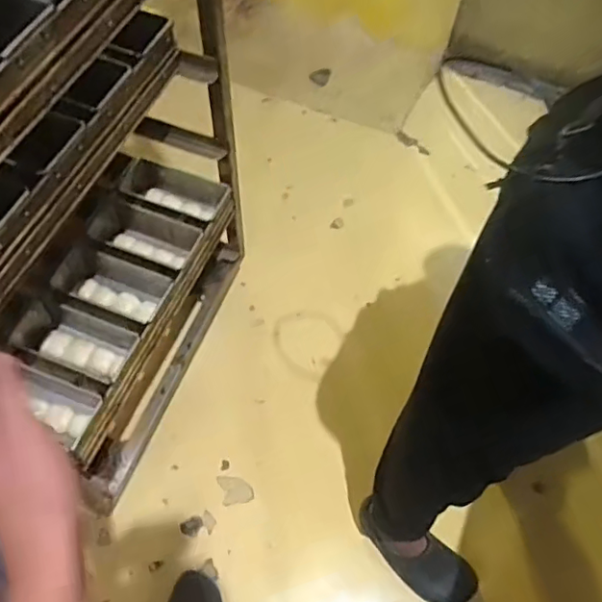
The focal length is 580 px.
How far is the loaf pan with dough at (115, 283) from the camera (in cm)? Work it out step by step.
Endpoints: (76, 283), (155, 315)
Actual size ≈ 16.3 cm
Size in pixels = √((155 - 76)² + (315 - 283)²) = 85 px
Distance = focal length · actual size / size in pixels = 580 · 16.3 / 85 = 111.2 cm
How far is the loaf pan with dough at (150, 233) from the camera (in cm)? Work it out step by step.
Endpoints: (123, 205), (202, 235)
Actual size ≈ 17.1 cm
Size in pixels = √((202 - 123)² + (235 - 205)²) = 85 px
Distance = focal length · actual size / size in pixels = 580 · 17.1 / 85 = 116.7 cm
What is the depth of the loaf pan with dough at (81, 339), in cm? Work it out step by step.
Endpoints: (47, 333), (124, 364)
Actual size ≈ 15.0 cm
Size in pixels = √((124 - 47)² + (364 - 333)²) = 83 px
Distance = focal length · actual size / size in pixels = 580 · 15.0 / 83 = 104.8 cm
